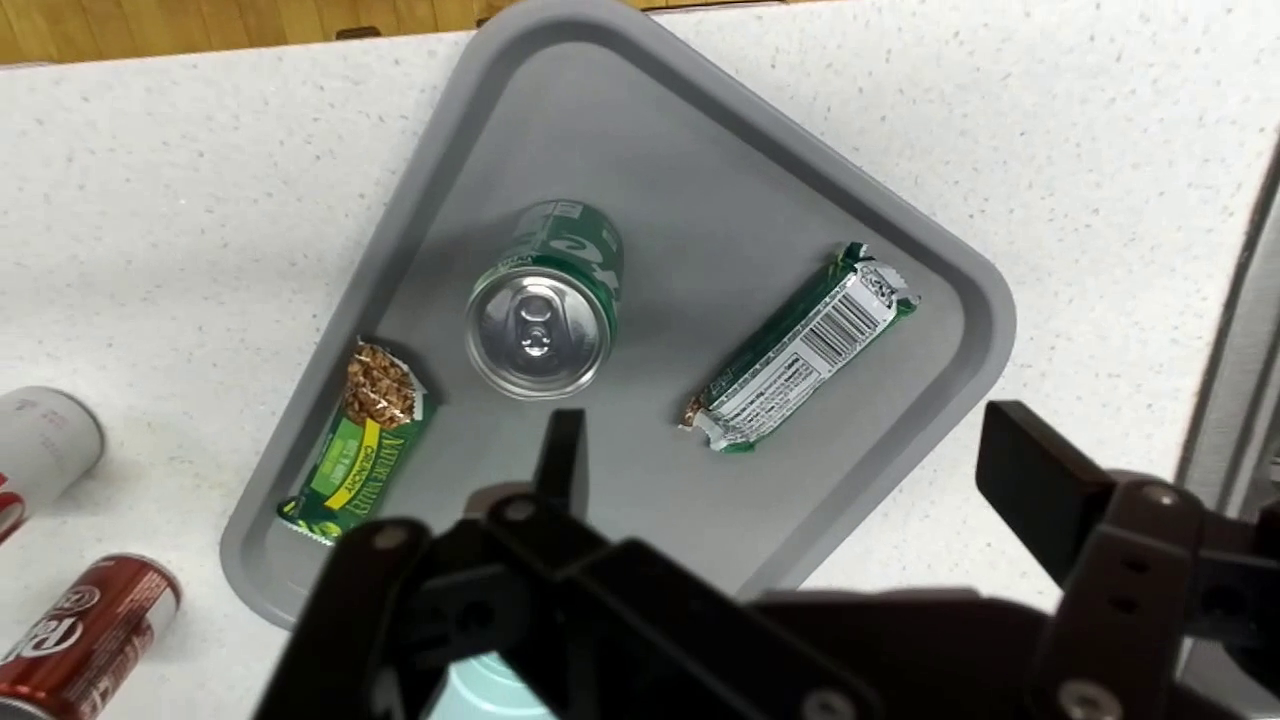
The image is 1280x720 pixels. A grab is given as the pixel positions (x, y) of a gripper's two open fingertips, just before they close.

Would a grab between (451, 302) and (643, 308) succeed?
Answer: Yes

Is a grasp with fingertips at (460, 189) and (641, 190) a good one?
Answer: No

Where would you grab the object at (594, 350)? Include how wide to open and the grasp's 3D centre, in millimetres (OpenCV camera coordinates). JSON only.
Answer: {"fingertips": [[455, 273], [636, 331]], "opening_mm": 76, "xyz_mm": [-40, -20, 294]}

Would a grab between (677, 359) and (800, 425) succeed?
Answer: Yes

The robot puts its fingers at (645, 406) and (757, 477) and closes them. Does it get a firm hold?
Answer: No

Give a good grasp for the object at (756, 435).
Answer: [[728, 307], [832, 400]]

